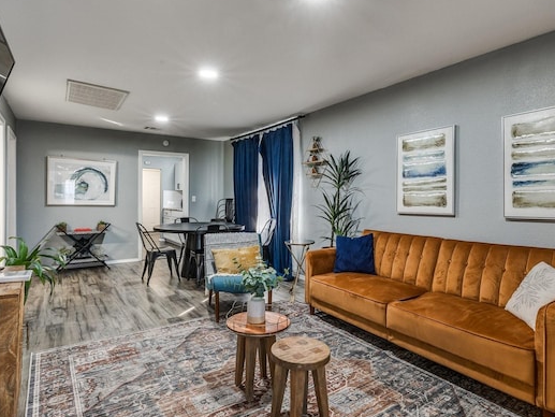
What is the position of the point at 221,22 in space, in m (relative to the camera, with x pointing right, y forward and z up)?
(-0.40, 2.34, 1.32)

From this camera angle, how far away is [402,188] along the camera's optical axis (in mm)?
3601

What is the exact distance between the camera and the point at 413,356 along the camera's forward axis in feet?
8.69

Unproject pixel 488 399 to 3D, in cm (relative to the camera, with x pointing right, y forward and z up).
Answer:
(129, 211, -117)

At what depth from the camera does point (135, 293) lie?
4138 mm

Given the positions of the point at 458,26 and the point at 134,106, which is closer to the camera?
the point at 458,26

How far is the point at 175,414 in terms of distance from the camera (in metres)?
1.87

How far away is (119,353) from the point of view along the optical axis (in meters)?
2.57

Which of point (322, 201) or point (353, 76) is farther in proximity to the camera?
point (322, 201)

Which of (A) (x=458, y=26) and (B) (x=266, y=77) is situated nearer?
(A) (x=458, y=26)

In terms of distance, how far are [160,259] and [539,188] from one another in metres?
5.82

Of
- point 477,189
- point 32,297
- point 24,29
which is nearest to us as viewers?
point 24,29

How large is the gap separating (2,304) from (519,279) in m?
3.15

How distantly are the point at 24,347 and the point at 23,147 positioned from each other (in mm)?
3937

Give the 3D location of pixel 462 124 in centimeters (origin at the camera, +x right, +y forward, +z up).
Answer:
(168, 312, 77)

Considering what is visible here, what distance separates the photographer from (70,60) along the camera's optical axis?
2.93 meters

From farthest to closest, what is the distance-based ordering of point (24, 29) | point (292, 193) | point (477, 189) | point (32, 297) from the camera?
point (292, 193)
point (32, 297)
point (477, 189)
point (24, 29)

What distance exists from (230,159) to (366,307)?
4978 millimetres

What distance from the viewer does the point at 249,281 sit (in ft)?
6.83

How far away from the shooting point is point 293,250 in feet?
16.4

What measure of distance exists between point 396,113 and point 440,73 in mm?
557

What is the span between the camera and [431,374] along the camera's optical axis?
93.6 inches

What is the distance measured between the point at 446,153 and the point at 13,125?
5.83 metres
